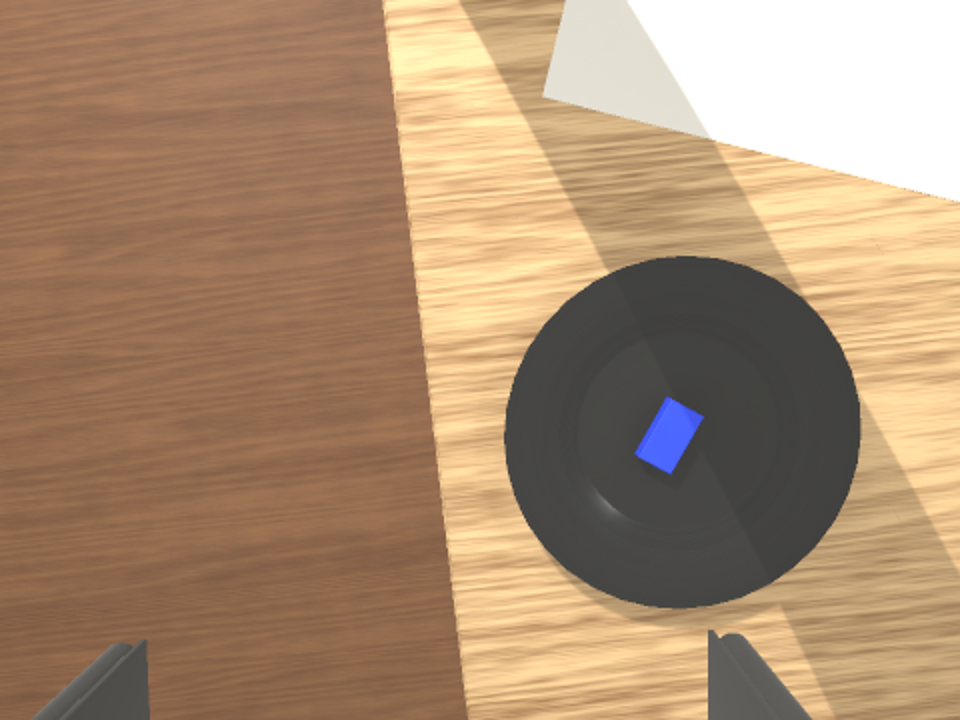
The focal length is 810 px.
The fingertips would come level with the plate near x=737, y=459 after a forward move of 313 mm.
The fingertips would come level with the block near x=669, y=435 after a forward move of 301 mm.
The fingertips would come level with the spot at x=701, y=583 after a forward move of 306 mm.
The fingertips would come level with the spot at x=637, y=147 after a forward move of 310 mm.
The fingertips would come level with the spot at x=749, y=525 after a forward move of 310 mm.
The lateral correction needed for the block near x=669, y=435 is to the right.
